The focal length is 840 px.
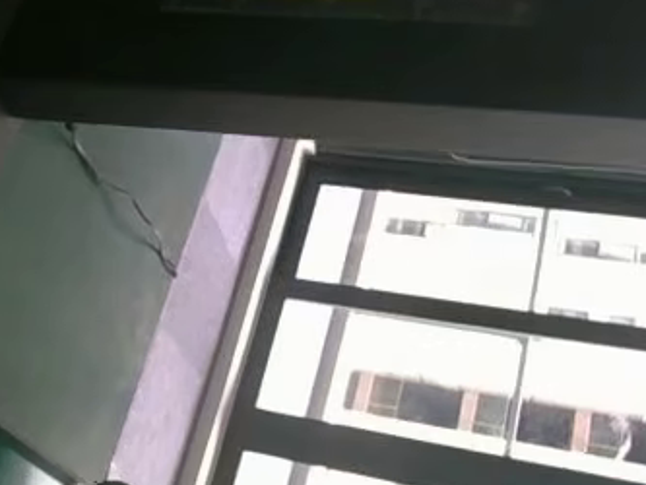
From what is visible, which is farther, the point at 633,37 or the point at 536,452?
the point at 536,452

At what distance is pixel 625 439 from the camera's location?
266.1cm

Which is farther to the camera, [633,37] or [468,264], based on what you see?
[468,264]

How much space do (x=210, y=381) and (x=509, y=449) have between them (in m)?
1.017

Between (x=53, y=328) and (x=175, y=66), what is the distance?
264mm

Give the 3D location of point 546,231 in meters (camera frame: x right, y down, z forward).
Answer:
(0.784, -0.028, 3.097)

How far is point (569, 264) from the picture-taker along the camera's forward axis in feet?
9.889

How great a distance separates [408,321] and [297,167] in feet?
2.550

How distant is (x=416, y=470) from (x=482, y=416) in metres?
0.288

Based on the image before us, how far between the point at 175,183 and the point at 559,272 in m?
2.421

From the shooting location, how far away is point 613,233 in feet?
9.932

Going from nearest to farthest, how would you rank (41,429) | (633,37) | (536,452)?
(633,37)
(41,429)
(536,452)

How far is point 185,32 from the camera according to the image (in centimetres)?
44.9

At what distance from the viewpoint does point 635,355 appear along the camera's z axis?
9.156 ft

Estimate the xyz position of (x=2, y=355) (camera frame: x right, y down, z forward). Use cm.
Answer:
(-22.1, 7.8, 55.2)

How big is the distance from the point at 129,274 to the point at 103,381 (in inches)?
3.76

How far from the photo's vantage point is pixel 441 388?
287.9 cm

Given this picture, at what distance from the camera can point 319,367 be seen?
2989 mm

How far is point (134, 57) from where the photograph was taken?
0.448 m

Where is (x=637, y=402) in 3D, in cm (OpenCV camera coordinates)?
(98.6, 51.3, 271.0)

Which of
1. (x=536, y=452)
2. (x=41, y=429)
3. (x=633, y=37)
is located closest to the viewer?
(x=633, y=37)

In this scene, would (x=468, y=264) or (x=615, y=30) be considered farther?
(x=468, y=264)

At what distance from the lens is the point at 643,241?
2988mm
